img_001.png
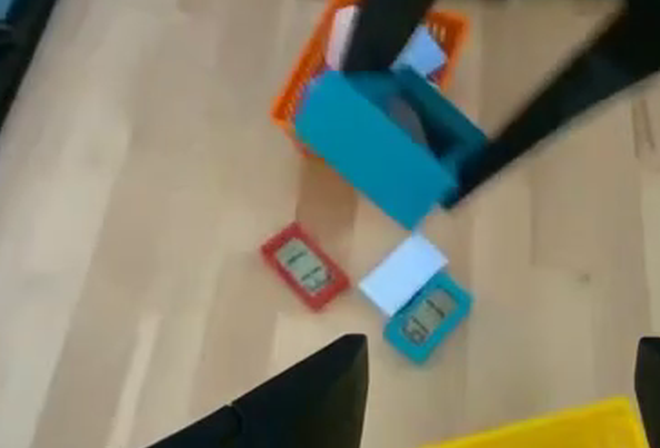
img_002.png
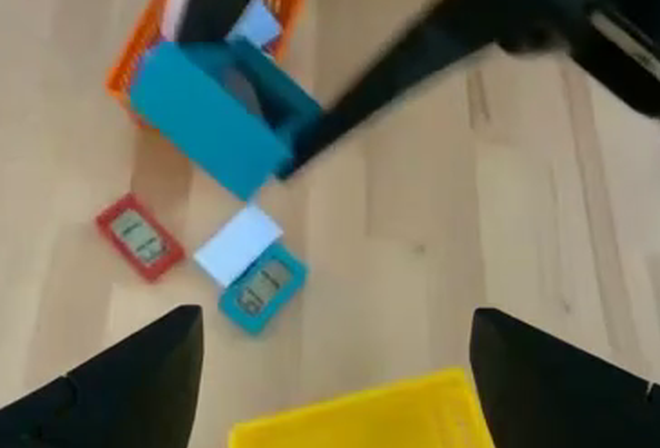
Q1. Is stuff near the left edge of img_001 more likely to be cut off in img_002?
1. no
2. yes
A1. 2. yes

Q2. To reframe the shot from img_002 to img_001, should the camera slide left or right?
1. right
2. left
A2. 2. left

